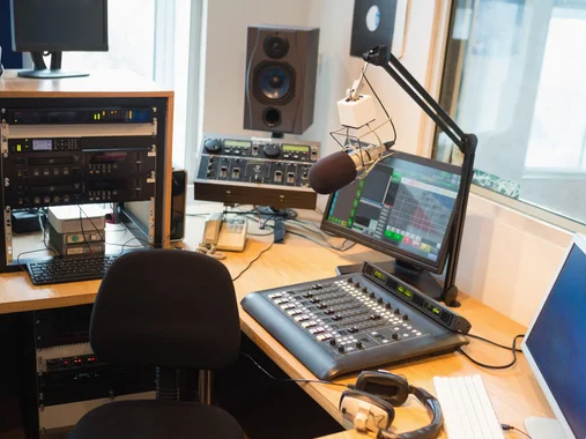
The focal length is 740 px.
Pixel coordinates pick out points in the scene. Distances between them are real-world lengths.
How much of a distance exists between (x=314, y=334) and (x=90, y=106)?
3.12 ft

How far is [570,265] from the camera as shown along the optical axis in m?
1.60

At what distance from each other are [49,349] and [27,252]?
0.33 metres

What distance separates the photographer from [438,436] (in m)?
1.51

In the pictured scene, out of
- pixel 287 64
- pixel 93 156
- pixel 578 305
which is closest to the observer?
pixel 578 305

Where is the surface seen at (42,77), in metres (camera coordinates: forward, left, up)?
(2.24, 0.76, 0.43)

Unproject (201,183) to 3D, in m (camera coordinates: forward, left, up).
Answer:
(2.45, 0.30, 0.12)

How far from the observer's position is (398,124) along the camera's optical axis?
2.52 meters

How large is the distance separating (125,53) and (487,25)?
5.13 ft

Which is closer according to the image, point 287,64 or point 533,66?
point 533,66

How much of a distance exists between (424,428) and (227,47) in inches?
74.5

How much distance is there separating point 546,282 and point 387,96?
0.90m

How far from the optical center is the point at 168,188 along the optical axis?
7.57 feet

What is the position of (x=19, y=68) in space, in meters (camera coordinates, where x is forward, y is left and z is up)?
(2.61, 0.97, 0.53)

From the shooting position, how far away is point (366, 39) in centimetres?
265

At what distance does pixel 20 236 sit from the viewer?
2.44m

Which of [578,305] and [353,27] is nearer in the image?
[578,305]

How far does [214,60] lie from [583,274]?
72.3 inches

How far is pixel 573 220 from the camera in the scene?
6.36ft

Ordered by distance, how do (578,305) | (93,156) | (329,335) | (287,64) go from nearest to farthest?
(578,305), (329,335), (93,156), (287,64)

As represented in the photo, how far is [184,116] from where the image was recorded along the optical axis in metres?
3.15

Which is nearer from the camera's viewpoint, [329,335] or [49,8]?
[329,335]

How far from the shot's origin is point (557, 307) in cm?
161
